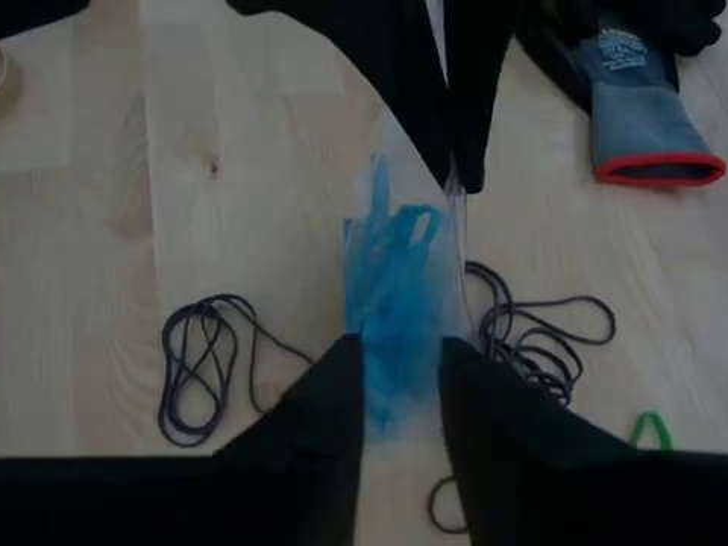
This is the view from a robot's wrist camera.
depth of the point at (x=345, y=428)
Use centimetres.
7.6
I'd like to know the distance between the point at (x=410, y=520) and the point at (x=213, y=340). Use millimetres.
133
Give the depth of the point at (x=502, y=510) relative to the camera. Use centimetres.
7.0
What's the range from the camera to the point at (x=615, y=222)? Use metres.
0.322
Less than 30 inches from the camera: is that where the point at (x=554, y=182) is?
yep
